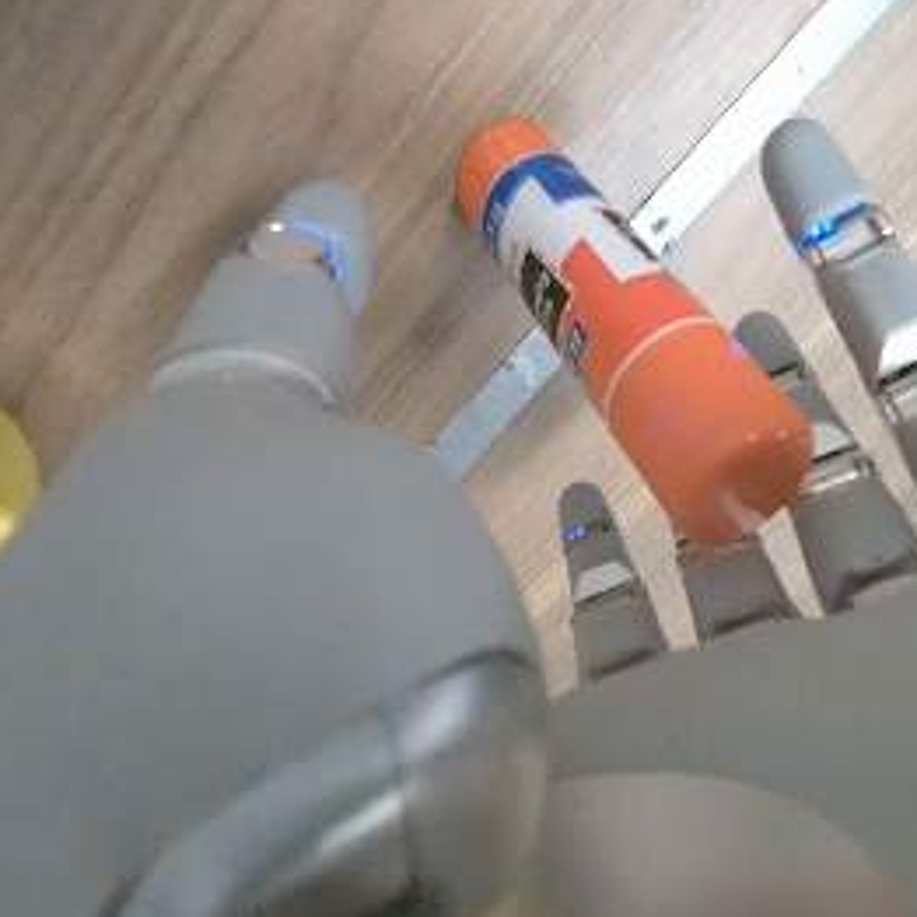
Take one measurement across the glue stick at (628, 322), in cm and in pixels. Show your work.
Physical size ~ 2.4 cm
Edge pixels: (569, 363), (679, 288)
Size in the image = sqrt((679 - 569)**2 + (363 - 288)**2) = 133 px
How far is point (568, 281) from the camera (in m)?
0.148
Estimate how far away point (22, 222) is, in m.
0.151
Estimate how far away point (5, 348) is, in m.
0.164
